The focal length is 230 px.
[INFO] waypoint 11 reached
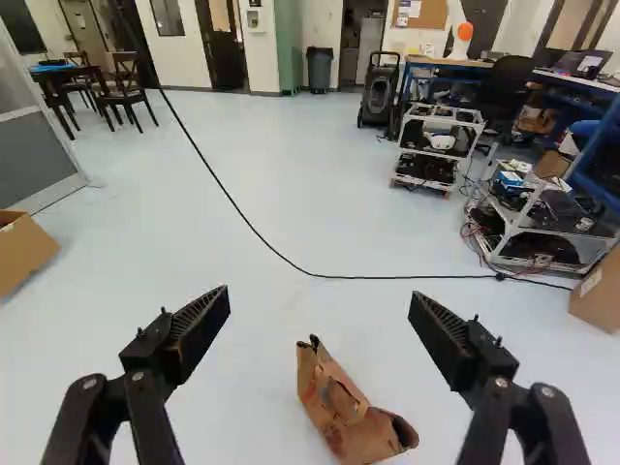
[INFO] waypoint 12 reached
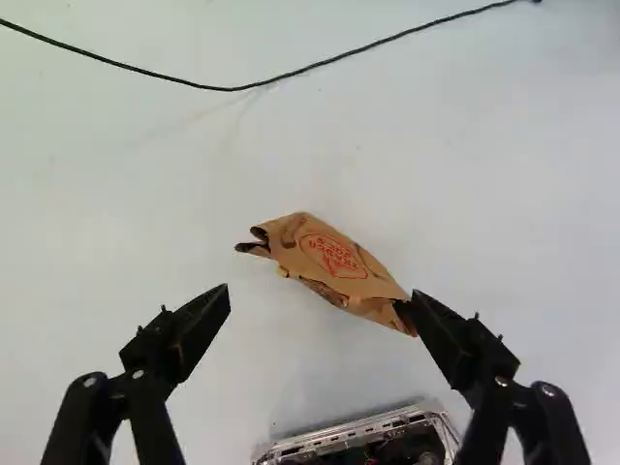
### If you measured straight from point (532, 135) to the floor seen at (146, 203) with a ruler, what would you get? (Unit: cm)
128 centimeters

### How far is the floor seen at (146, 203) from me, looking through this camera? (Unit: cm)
77 centimeters

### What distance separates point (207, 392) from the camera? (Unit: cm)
74 centimeters

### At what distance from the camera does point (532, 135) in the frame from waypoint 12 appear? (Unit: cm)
73 centimeters

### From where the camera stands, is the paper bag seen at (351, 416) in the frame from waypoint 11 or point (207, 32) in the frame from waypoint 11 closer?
the paper bag seen at (351, 416) in the frame from waypoint 11

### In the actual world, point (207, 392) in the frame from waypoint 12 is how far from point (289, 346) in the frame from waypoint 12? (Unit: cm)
31 centimeters

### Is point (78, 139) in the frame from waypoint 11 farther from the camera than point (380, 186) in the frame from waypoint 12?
yep

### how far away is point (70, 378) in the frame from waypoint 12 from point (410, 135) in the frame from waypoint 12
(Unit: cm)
139 centimeters

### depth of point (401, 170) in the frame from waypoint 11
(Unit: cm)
205 centimeters

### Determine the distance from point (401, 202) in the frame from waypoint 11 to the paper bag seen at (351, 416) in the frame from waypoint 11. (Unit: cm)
166 centimeters

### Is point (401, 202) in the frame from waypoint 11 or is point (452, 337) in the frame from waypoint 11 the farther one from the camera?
point (401, 202) in the frame from waypoint 11

